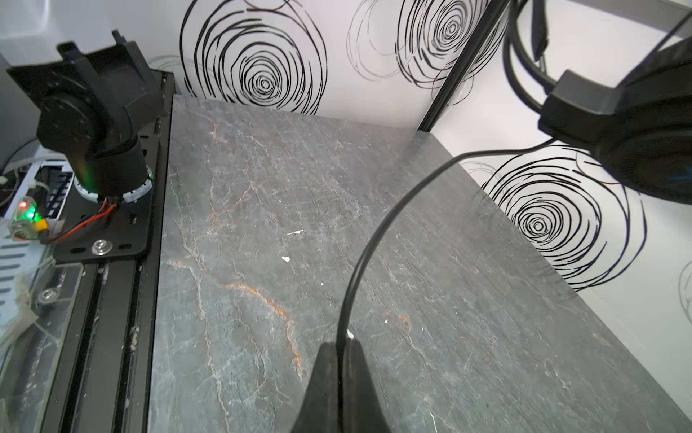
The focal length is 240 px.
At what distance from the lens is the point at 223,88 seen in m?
0.546

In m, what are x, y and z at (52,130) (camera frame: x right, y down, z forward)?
(-0.243, -0.067, 0.205)

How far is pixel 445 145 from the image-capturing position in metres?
0.798

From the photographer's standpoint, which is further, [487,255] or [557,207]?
[557,207]

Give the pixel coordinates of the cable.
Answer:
[380,233]

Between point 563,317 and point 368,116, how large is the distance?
0.625 metres

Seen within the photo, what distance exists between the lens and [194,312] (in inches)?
9.58

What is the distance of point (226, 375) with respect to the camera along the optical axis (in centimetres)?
22.0

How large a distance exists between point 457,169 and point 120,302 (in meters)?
0.732

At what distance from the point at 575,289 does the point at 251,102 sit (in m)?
0.837

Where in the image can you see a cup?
(636,150)

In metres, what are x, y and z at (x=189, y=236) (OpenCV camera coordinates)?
(-0.179, 0.024, 0.292)

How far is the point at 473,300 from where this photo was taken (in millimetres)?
381

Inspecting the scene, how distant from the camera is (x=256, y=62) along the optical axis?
534 millimetres

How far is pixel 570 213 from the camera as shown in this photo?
1.760 ft

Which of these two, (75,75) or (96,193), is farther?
(96,193)

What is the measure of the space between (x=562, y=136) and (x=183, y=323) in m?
0.357

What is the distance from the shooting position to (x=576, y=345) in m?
0.397

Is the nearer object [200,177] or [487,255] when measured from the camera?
[200,177]
